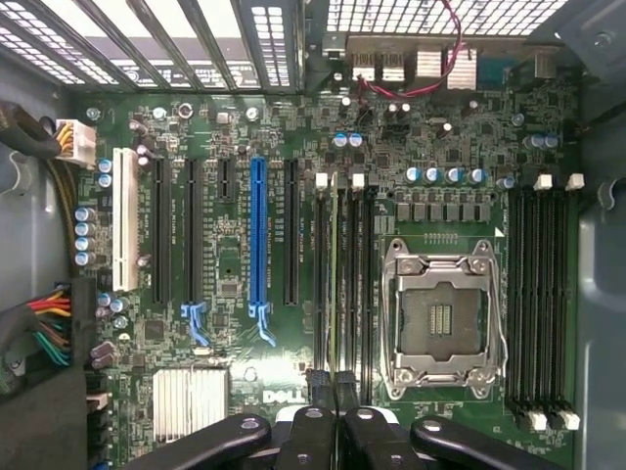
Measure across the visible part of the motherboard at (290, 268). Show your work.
True size ≈ 31.7 cm
Endpoints: (81, 268), (574, 268)
Size in pixels = 574 − 81 = 493 px
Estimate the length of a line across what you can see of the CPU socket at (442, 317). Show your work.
True size ≈ 8.3 cm
Endpoints: (442, 255), (444, 385)
Size in pixels = √((444 − 442)² + (385 − 255)²) = 130 px
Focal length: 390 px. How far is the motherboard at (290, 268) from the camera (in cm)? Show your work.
Depth = focal length × true size ÷ size in pixels = 390 × 31.7 ÷ 493 = 25.1 cm
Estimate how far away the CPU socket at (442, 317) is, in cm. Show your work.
Depth = focal length × true size ÷ size in pixels = 390 × 8.3 ÷ 130 = 24.9 cm
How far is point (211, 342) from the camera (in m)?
0.24
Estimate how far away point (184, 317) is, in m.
0.24
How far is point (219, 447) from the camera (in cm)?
8.0
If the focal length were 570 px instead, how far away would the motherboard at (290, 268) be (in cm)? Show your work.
Depth = focal length × true size ÷ size in pixels = 570 × 31.7 ÷ 493 = 36.7 cm
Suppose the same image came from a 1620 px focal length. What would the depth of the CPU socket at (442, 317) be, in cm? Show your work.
Depth = focal length × true size ÷ size in pixels = 1620 × 8.3 ÷ 130 = 103.4 cm
